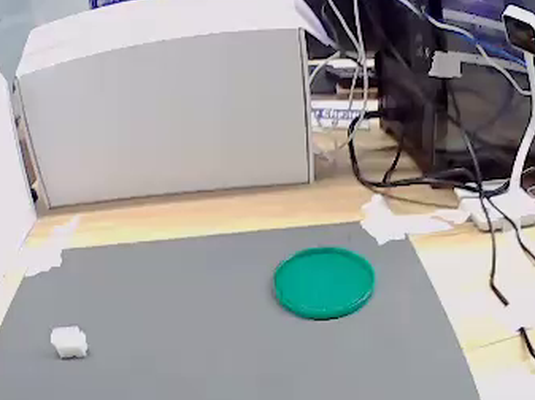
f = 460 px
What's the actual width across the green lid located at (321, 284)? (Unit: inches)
3.3
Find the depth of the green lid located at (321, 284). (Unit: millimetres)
366
